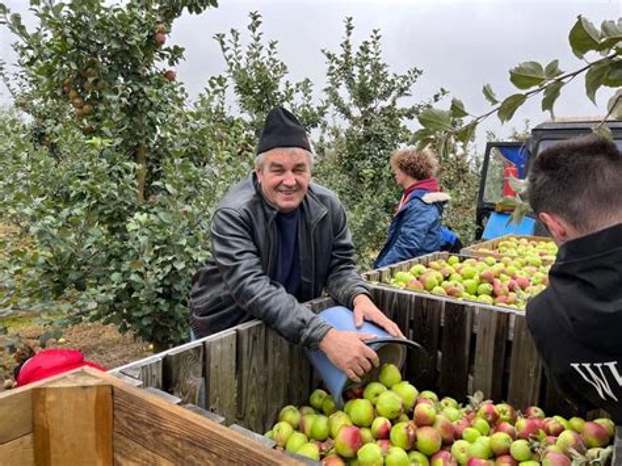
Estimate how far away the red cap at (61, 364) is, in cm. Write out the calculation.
Endpoints: (15, 385), (103, 368)
True span ≈ 30.6 cm
Span in the image = √((103 - 15)² + (385 - 368)²) = 90 px
Focal length ≈ 530 px
Depth = focal length × true span / span in the image = 530 × 30.6 / 90 = 180.2 cm
